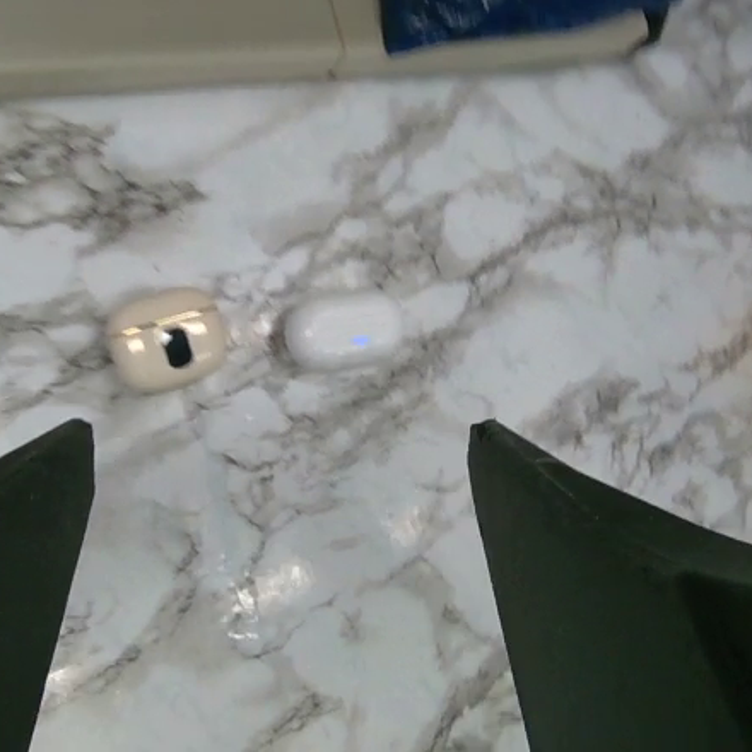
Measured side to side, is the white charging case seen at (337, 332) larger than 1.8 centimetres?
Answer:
Yes.
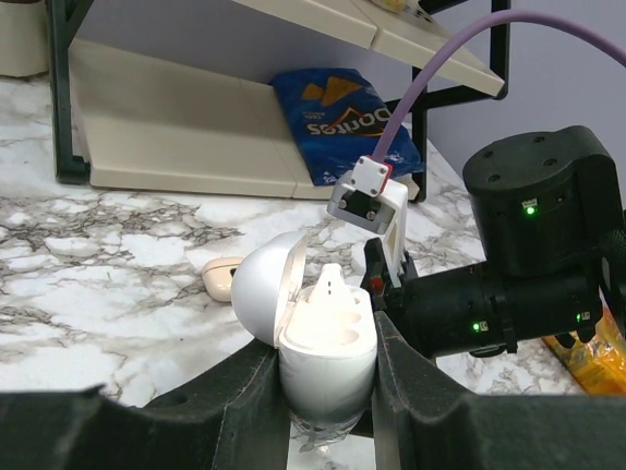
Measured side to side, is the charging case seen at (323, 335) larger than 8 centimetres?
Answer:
No.
